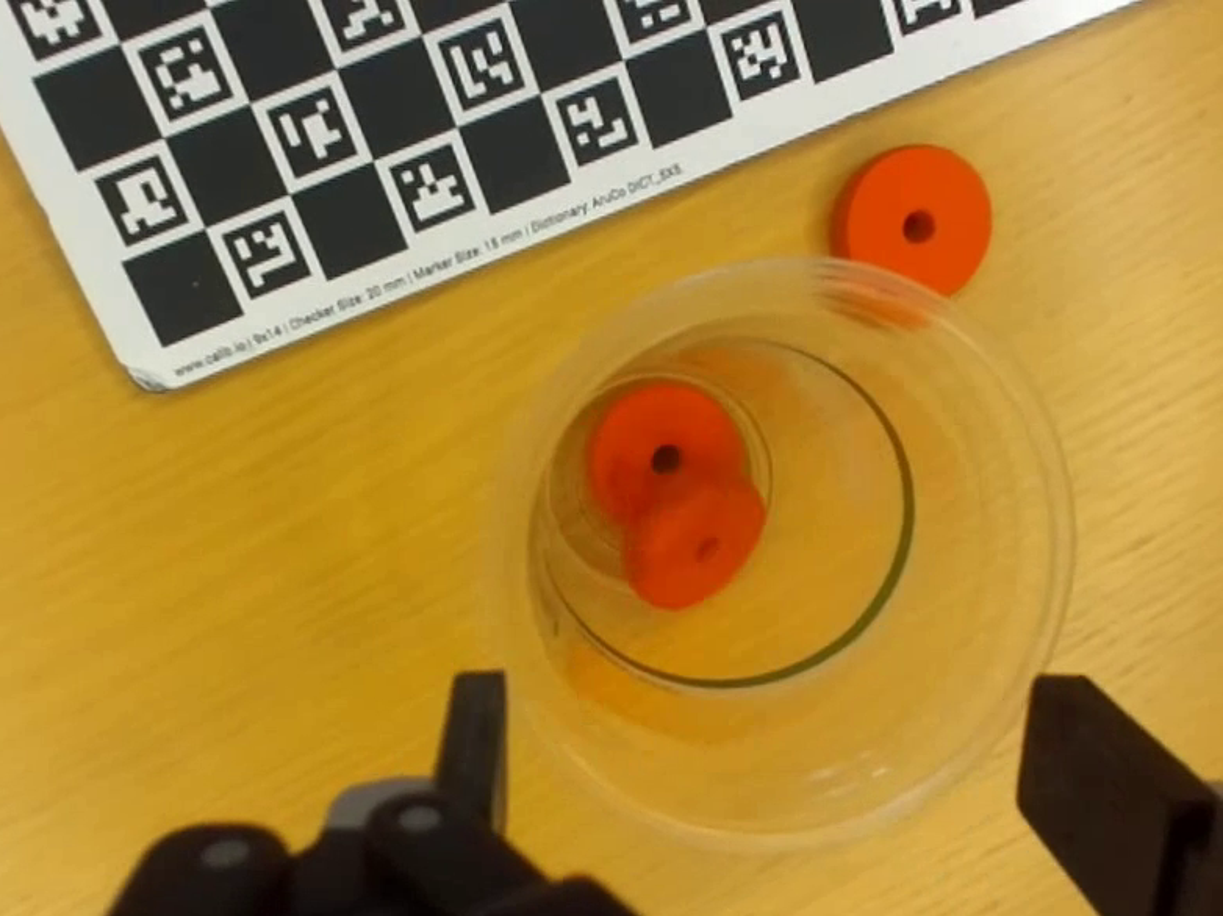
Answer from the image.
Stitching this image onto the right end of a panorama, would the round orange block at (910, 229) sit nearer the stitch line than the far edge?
No
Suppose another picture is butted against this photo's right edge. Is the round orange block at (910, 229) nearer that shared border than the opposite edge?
Yes
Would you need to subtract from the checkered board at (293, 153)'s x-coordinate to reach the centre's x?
No
